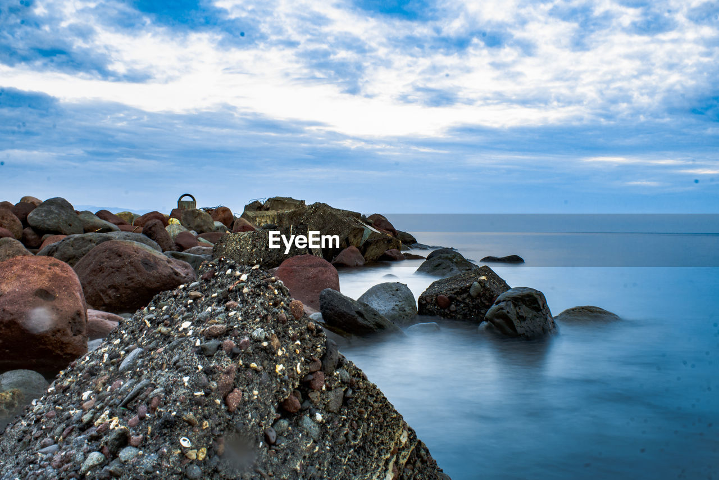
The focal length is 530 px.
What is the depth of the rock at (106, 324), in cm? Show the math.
Edges: (87, 319), (123, 319)
Physical size ≈ 31.6 cm
Apparent size = 123 − 87 = 36 px
Depth = focal length × physical size ÷ apparent size = 530 × 31.6 ÷ 36 = 465.2 cm
